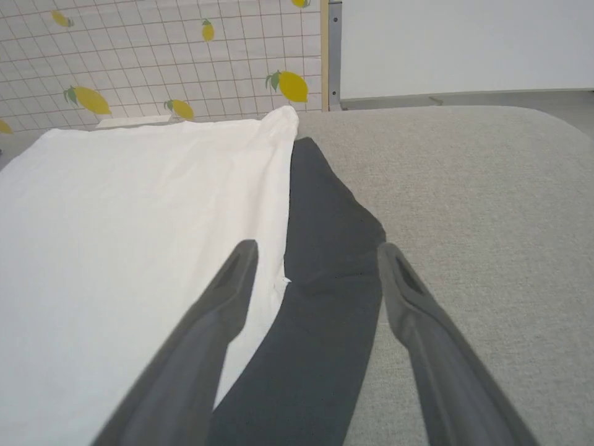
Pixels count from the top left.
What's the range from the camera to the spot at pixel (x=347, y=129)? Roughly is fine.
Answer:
38cm
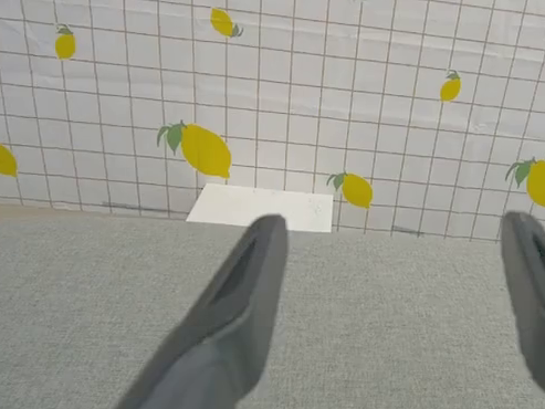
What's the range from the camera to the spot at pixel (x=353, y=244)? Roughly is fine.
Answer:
42cm
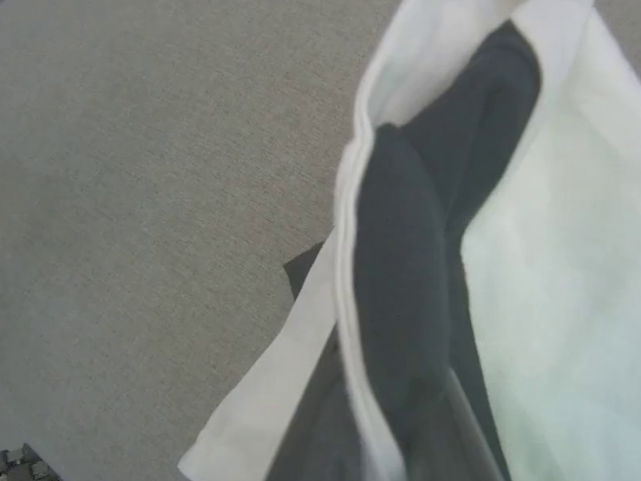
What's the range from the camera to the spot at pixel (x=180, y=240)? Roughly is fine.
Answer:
22cm
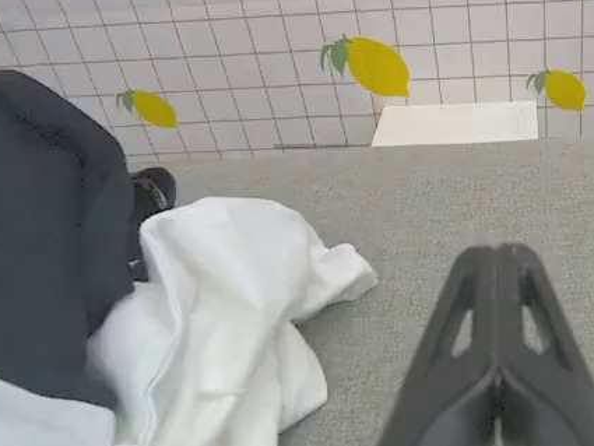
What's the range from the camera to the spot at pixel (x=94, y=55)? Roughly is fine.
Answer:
107cm
